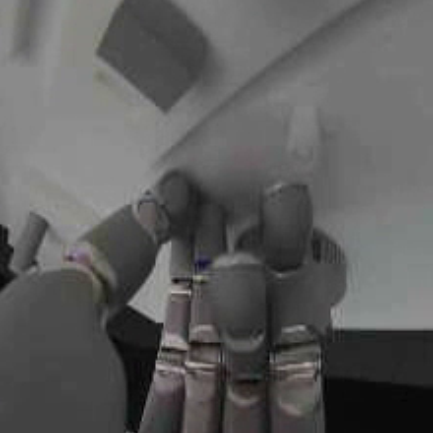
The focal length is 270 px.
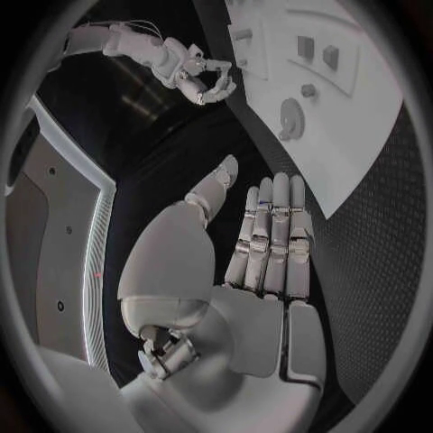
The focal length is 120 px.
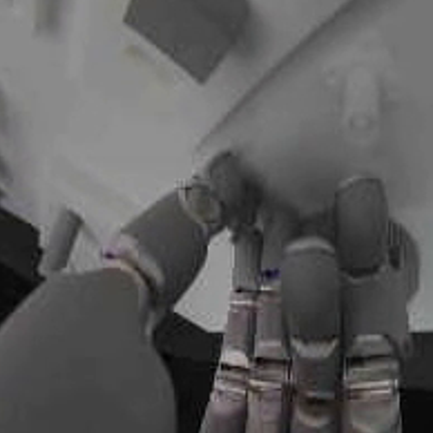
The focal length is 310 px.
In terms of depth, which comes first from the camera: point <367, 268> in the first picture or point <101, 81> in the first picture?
Point <101, 81> in the first picture.
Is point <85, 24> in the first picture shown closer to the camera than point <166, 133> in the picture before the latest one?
Yes.
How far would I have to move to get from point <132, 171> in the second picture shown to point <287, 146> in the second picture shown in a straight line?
2152 millimetres.
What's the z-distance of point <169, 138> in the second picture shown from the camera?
1564 millimetres.
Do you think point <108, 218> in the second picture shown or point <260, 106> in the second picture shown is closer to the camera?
Point <260, 106> in the second picture shown.
